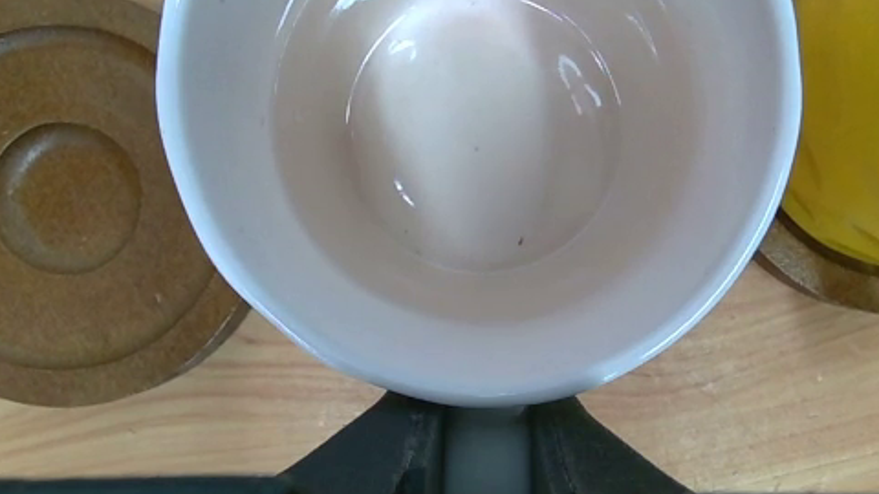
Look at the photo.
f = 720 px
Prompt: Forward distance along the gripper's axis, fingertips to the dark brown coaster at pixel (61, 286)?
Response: It's 0.035 meters.

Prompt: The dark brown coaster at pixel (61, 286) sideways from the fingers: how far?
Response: Just about 0.115 meters left.

